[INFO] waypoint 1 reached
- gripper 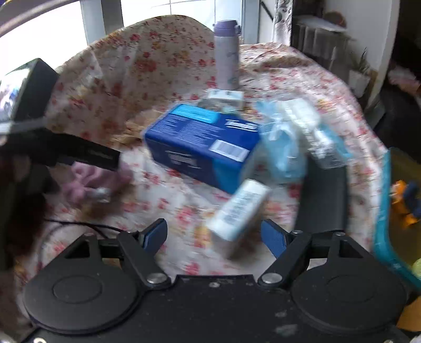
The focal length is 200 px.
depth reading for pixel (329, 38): 24 inches
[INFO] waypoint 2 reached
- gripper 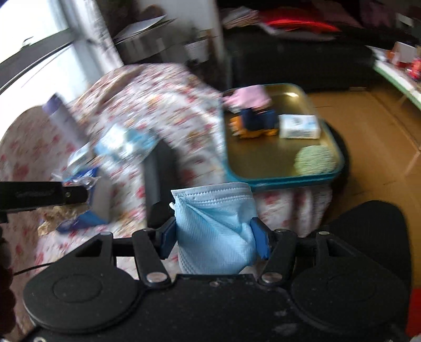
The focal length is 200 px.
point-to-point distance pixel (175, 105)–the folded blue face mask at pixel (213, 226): 16 inches
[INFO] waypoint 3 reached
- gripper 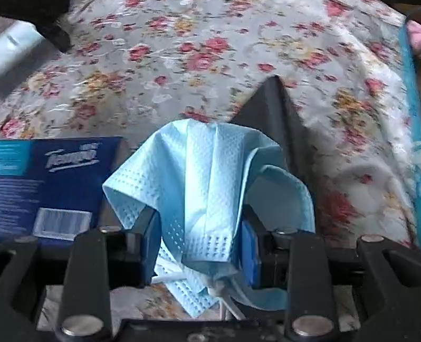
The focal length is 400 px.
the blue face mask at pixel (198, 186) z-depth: 5 inches
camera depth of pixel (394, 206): 11 inches
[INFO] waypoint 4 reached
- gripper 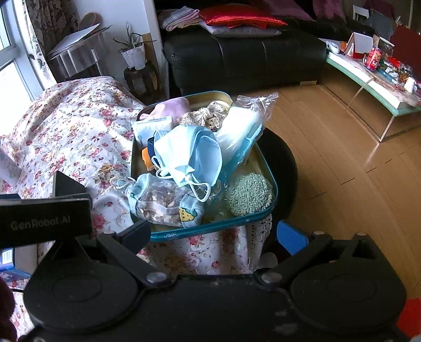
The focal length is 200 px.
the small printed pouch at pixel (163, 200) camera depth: 8 inches
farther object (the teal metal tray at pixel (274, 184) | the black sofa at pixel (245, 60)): The black sofa
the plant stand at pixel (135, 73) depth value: 36 inches
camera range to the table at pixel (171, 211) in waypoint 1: 10 inches
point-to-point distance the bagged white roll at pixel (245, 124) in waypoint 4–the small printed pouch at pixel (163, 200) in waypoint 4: 5 inches
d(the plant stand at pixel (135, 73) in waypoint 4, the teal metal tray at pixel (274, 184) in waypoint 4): 40 inches
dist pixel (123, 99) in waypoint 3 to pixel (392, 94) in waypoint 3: 10 inches
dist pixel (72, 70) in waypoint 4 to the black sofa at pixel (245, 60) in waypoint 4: 34 inches
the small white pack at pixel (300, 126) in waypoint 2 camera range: 13 inches
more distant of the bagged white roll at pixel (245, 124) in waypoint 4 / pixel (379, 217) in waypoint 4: Pixel (379, 217) in waypoint 4
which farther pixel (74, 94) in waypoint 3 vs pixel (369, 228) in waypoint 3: Pixel (74, 94) in waypoint 3
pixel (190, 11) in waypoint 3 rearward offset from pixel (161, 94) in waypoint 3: 3 inches
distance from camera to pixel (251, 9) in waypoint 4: 31 inches
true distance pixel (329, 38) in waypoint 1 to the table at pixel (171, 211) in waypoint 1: 38 inches
